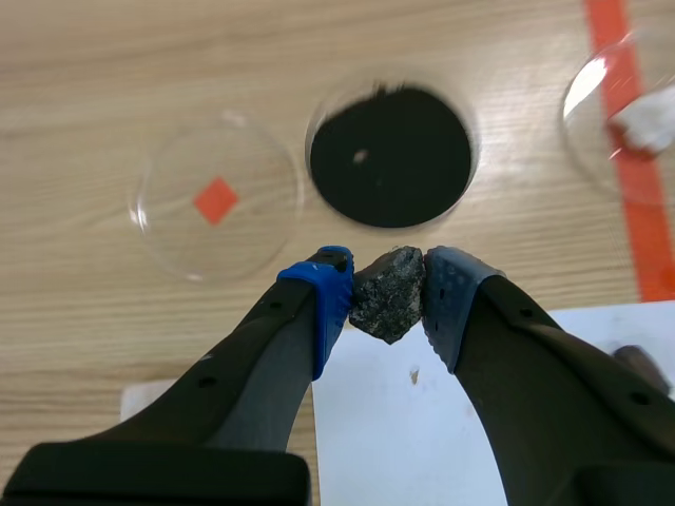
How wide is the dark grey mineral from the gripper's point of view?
2.3 centimeters.
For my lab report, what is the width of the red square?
2.0 centimeters.
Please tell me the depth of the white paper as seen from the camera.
19.6 centimeters.
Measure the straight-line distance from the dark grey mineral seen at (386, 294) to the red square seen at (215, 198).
12.2 centimeters.
